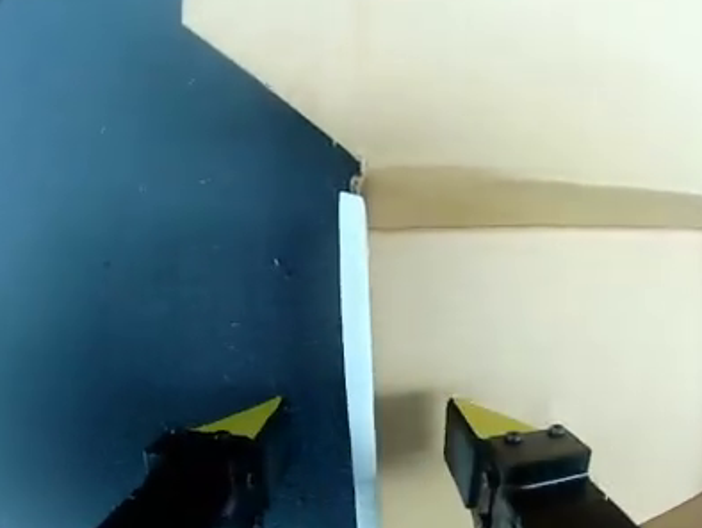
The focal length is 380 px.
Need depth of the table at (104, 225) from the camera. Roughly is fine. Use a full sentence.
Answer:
The camera sees the table at (104, 225) at a depth of 13 cm.
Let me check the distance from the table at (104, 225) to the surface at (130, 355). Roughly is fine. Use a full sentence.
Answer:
The Euclidean distance from the table at (104, 225) to the surface at (130, 355) measures 6 cm.
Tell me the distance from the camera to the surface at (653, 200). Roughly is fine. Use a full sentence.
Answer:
The camera sees the surface at (653, 200) at a depth of 12 cm.
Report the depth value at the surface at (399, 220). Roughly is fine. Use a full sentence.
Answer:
In this image, the depth of the surface at (399, 220) is roughly 13 cm.
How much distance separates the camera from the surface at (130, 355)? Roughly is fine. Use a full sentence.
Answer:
Looking through the camera, the surface at (130, 355) is about 13 cm away.
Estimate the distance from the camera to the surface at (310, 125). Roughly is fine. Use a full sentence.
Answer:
The surface at (310, 125) lies at roughly 13 cm from the camera.
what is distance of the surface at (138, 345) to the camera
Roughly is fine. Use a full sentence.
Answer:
The distance between the lens and the surface at (138, 345) is 13 cm.
